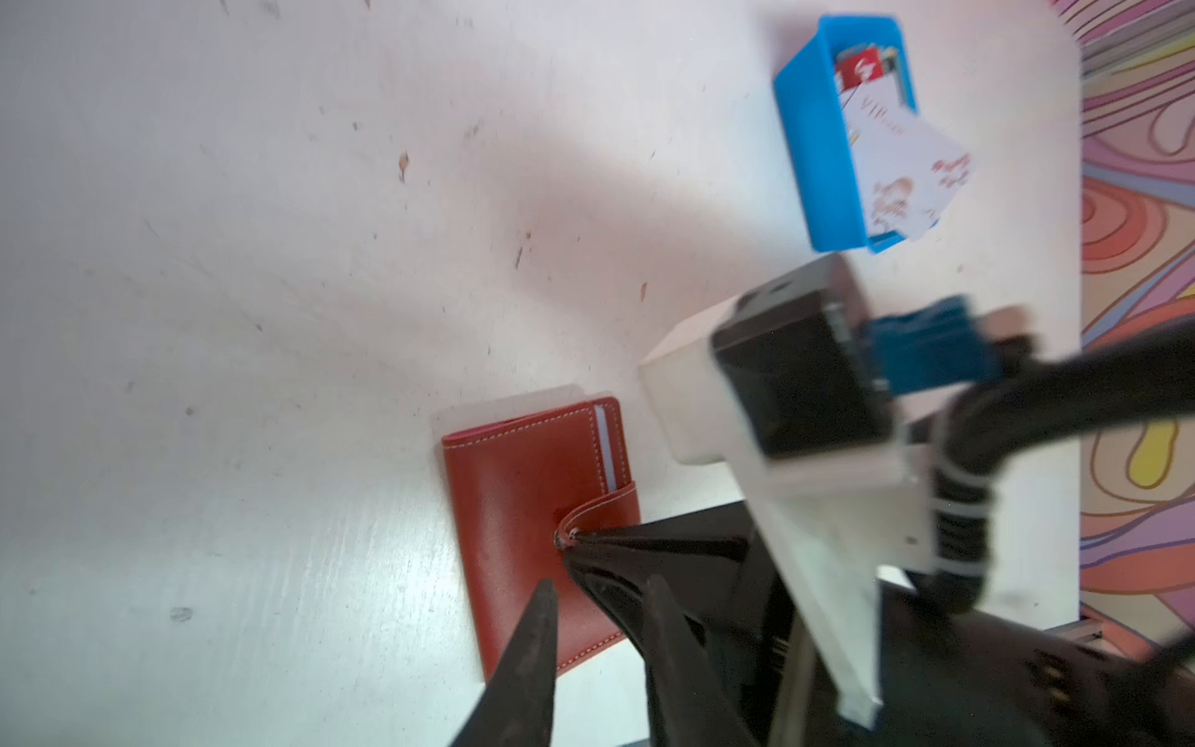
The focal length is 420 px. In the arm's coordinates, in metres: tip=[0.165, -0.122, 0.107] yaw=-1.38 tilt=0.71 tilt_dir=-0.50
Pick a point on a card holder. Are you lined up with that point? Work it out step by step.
Card holder: pixel (541, 483)
Where the gripper would land, going straight down: (491, 509)
Offset right in the image ~ 0.022 m
Offset up in the image ~ 0.008 m
Image right, in the arm's axes = (cos(yaw), sin(yaw)) = (cos(-1.38), sin(-1.38)) = (0.190, -0.982)
Image up, in the arm's axes = (-sin(yaw), cos(yaw)) = (0.982, 0.190)
Move = offset right * image right + offset up * image up = 0.022 * (0.190, -0.982) + 0.008 * (0.982, 0.190) = (0.012, -0.020) m
New position = tip + move = (0.165, -0.122) + (0.012, -0.020) = (0.177, -0.142) m
Length of the move = sqrt(0.012**2 + (-0.020)**2) = 0.023 m
Lined up (within 0.02 m)? 0.023 >= 0.02, so no
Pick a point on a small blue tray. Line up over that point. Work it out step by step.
Small blue tray: pixel (806, 91)
Where the gripper would land, going straight down: (491, 509)
Offset right in the image ~ 0.182 m
Offset up in the image ~ 0.215 m
Image right, in the arm's axes = (cos(yaw), sin(yaw)) = (cos(-1.38), sin(-1.38)) = (0.190, -0.982)
Image up, in the arm's axes = (-sin(yaw), cos(yaw)) = (0.982, 0.190)
Move = offset right * image right + offset up * image up = 0.182 * (0.190, -0.982) + 0.215 * (0.982, 0.190) = (0.246, -0.138) m
New position = tip + move = (0.165, -0.122) + (0.246, -0.138) = (0.411, -0.260) m
Length of the move = sqrt(0.246**2 + (-0.138)**2) = 0.282 m
Lined up before moving (within 0.02 m)? 0.282 >= 0.02, so no
